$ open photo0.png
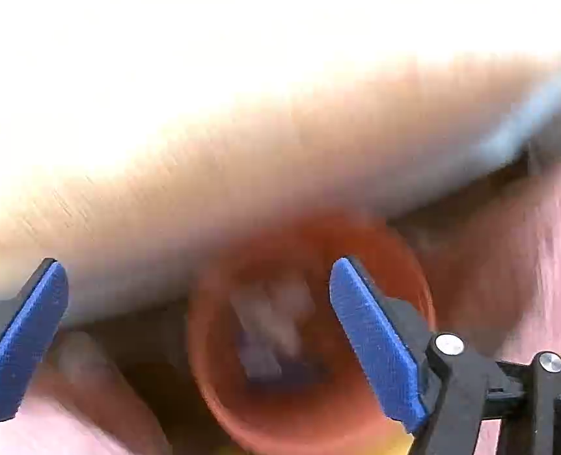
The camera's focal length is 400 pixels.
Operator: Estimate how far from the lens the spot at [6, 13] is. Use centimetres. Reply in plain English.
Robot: Along the camera's viewing axis, the spot at [6, 13] is 13.5cm out.
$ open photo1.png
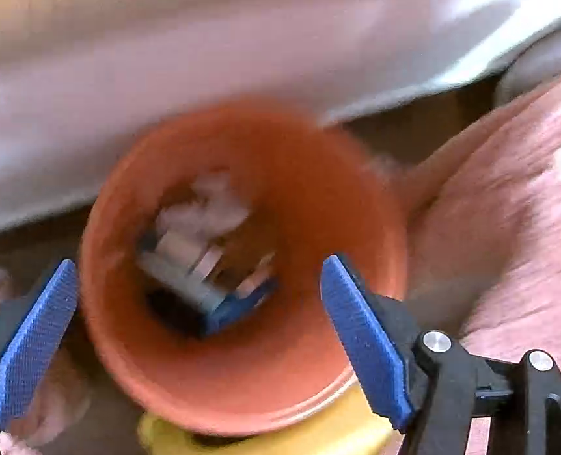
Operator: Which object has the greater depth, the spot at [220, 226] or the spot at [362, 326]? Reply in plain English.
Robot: Of the spot at [220, 226] and the spot at [362, 326], the camera is farther from the spot at [220, 226].
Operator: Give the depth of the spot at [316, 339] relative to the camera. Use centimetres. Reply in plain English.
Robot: From where the picture was taken, the spot at [316, 339] is about 37.6cm away.
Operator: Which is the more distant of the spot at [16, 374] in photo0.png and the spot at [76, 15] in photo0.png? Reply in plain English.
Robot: As for the spot at [16, 374] in photo0.png and the spot at [76, 15] in photo0.png, the farther away is the spot at [76, 15] in photo0.png.
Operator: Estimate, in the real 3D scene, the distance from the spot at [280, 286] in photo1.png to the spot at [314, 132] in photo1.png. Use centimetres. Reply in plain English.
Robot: Between the spot at [280, 286] in photo1.png and the spot at [314, 132] in photo1.png, the distance is 23.7cm.
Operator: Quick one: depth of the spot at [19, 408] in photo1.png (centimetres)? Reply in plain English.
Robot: The spot at [19, 408] in photo1.png is at a depth of 6.0cm.
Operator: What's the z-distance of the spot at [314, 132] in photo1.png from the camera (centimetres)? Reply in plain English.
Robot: Relative to the camera, the spot at [314, 132] in photo1.png sits at a depth of 31.2cm.
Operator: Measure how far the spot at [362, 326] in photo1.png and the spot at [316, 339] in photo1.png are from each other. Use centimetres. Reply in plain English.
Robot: Straight-line distance, the spot at [362, 326] in photo1.png to the spot at [316, 339] in photo1.png: 29.6cm.
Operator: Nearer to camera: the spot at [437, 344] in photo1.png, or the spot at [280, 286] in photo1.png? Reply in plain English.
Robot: Of the spot at [437, 344] in photo1.png and the spot at [280, 286] in photo1.png, nearest the camera position is the spot at [437, 344] in photo1.png.
